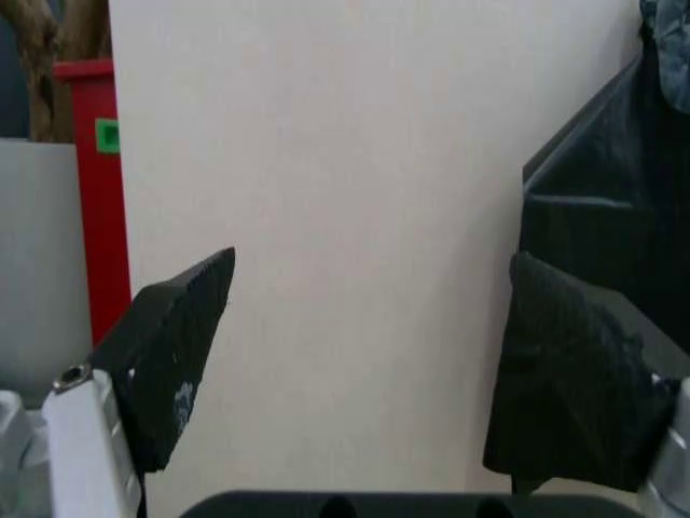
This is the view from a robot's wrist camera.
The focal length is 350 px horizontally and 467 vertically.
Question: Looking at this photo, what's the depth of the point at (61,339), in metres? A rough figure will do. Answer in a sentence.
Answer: The depth of the point at (61,339) is 0.66 metres.

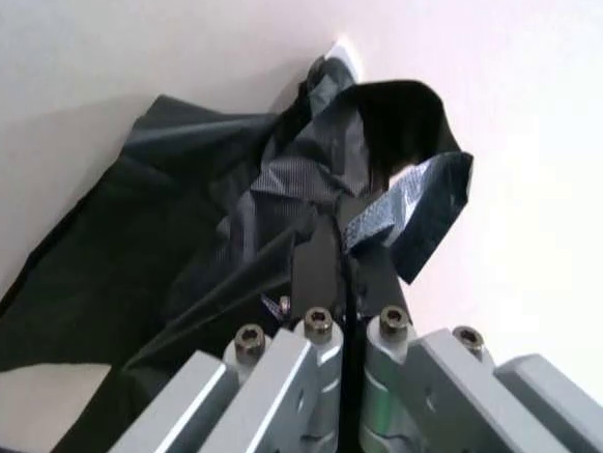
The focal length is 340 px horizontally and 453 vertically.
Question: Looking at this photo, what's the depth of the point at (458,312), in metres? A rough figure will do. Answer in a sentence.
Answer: The depth of the point at (458,312) is 0.66 metres.

